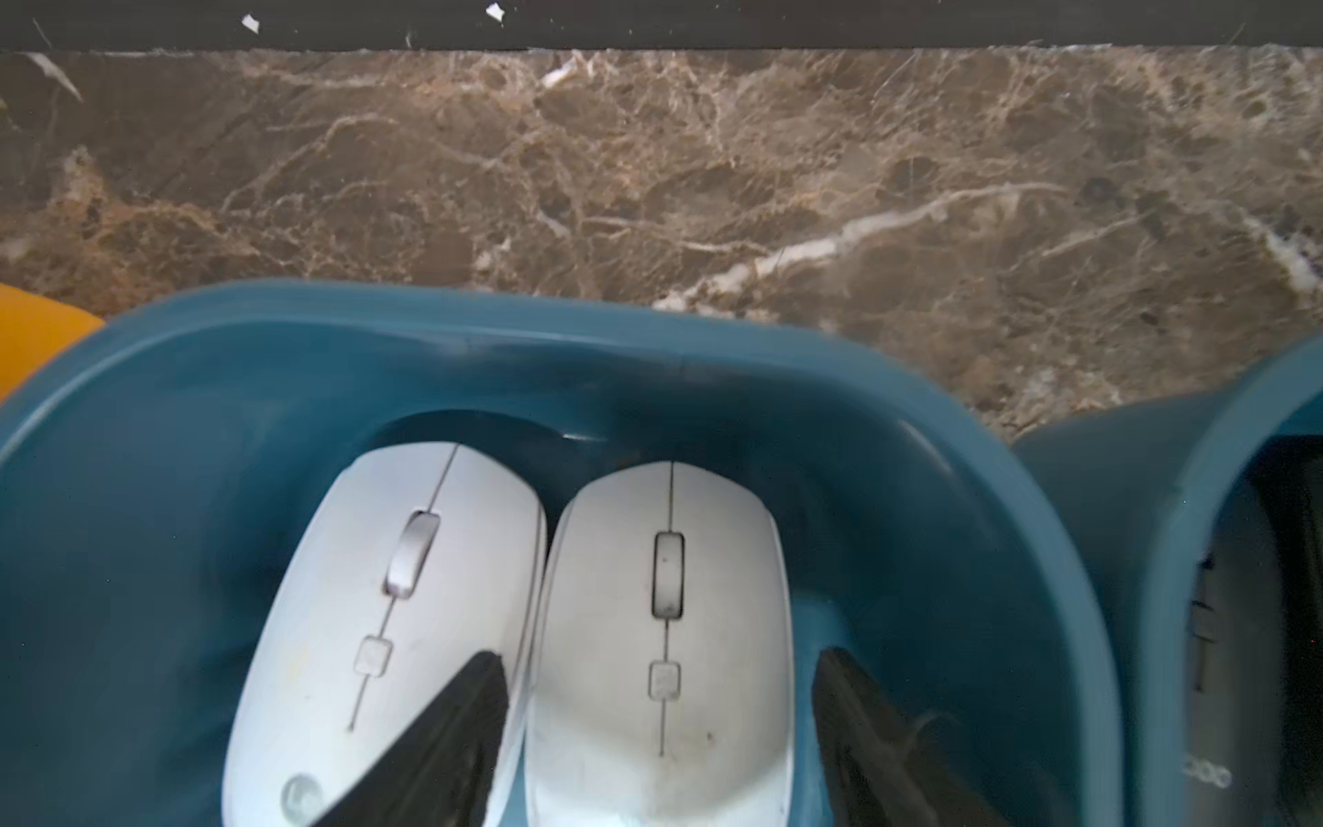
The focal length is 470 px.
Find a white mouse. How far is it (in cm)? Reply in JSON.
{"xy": [663, 676], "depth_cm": 9.6}
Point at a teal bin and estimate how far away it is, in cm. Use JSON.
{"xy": [181, 437], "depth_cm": 8.1}
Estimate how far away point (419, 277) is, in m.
0.14
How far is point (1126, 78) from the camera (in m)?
0.14
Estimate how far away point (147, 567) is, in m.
0.08
